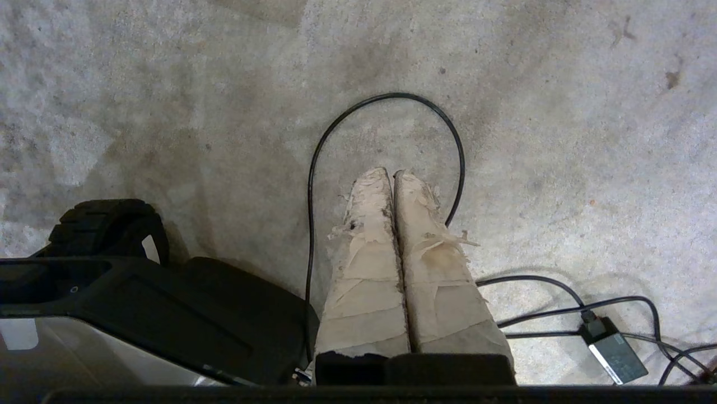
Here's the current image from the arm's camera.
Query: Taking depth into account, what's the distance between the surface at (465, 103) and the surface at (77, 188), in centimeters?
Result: 51.8 cm
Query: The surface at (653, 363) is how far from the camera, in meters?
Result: 0.566 m
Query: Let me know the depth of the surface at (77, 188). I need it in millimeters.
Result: 484 mm
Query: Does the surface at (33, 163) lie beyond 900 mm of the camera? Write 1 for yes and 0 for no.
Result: 0
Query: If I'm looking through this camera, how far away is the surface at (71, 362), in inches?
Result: 10.5 in
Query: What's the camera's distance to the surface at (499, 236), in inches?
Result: 19.1 in
